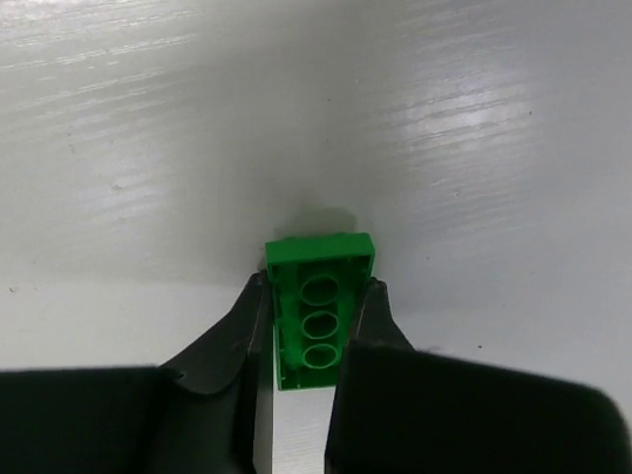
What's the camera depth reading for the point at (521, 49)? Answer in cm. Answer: ~11.4 cm
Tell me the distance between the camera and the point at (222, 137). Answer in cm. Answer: ~12.0 cm
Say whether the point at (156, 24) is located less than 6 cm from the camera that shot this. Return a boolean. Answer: False
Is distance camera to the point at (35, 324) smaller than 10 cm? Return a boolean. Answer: False
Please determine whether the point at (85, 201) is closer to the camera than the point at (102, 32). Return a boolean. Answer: False
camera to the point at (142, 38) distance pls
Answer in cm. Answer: ~10.3 cm
